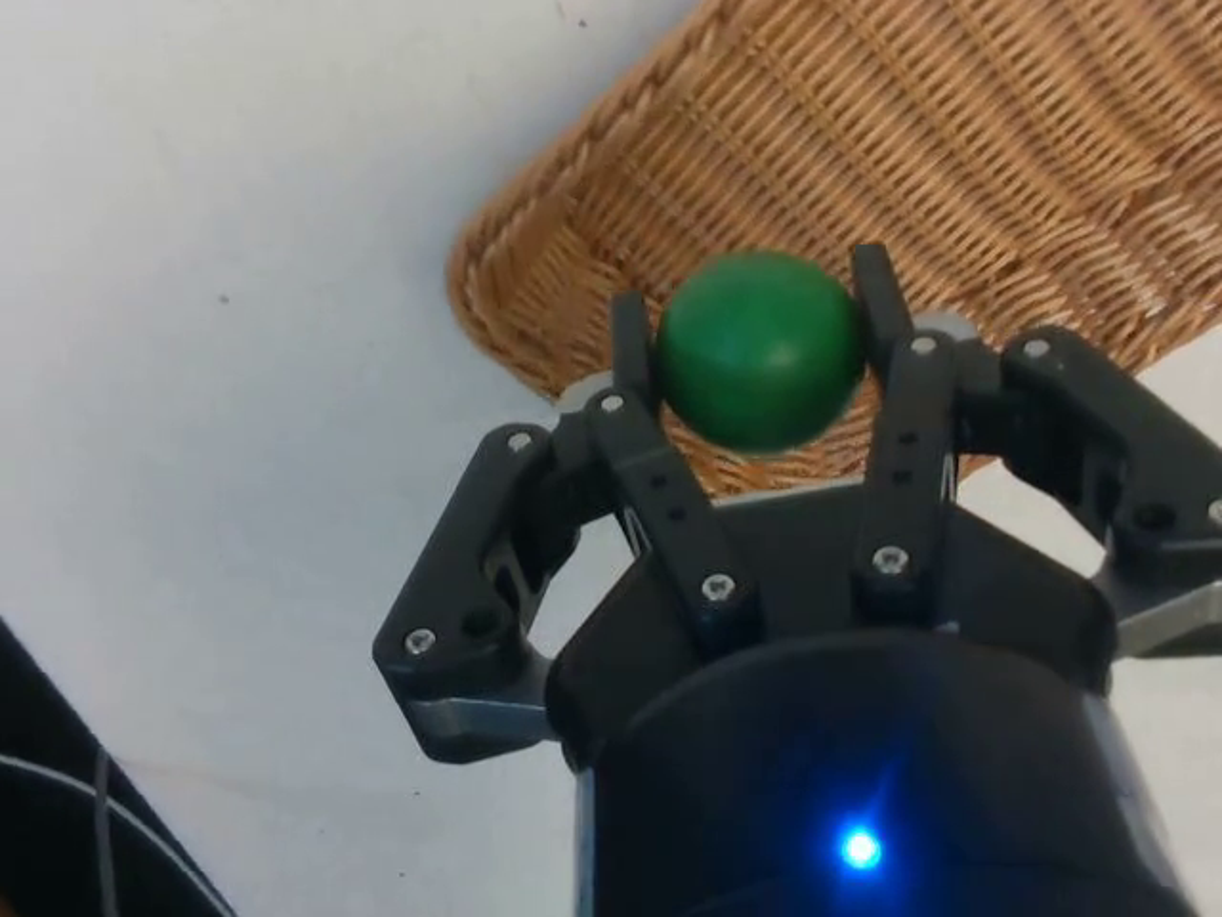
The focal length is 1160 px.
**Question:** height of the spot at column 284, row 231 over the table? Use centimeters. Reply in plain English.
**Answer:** Its height is 0.0 cm.

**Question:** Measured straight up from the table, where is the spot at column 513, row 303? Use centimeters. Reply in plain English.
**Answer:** Its height is 5.4 cm.

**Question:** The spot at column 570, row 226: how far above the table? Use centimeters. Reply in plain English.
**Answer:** It's 1.5 cm up.

